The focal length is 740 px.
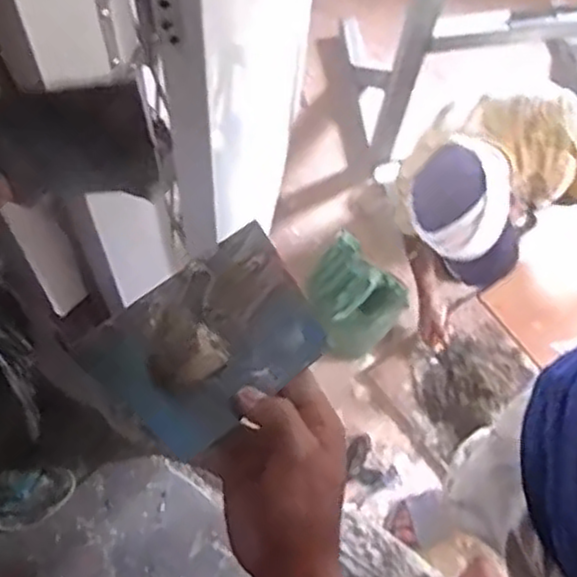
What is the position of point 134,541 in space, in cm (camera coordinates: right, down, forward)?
(-30.5, 50.3, 142.8)

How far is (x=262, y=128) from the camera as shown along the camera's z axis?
1.548 metres

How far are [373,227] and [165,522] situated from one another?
1.017 metres

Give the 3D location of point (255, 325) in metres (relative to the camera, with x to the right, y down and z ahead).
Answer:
(-0.021, 0.024, 0.472)

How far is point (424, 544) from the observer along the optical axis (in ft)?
5.367

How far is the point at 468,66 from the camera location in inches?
89.94

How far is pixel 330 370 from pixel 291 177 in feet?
1.960

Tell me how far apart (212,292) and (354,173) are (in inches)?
65.18

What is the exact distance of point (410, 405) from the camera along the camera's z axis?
1.815 meters

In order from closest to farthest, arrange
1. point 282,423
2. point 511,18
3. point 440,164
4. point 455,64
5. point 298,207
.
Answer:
point 282,423 < point 440,164 < point 511,18 < point 298,207 < point 455,64

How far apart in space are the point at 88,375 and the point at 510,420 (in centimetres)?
69.8

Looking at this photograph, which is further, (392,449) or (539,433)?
(392,449)

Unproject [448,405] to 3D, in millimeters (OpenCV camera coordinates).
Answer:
(384, 284, 1804)

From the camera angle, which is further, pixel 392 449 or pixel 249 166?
pixel 392 449

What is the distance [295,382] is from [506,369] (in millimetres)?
1467

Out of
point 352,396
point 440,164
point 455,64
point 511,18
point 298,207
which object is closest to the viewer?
point 440,164

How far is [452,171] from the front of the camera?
1.367 m

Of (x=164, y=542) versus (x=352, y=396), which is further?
(x=352, y=396)

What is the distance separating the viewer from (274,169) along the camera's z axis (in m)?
1.646

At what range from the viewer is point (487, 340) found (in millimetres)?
1892

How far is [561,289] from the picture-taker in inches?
74.63

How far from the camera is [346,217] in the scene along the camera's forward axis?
2.068m

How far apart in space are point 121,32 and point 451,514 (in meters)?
1.014
